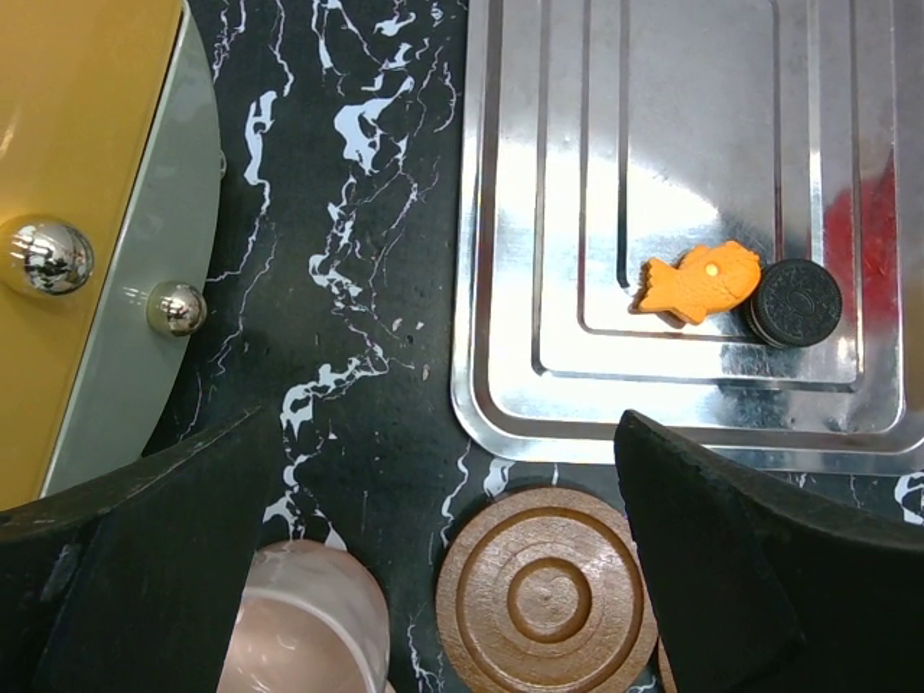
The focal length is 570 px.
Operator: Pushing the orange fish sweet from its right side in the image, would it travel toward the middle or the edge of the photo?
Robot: the middle
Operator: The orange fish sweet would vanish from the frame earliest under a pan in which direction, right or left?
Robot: left
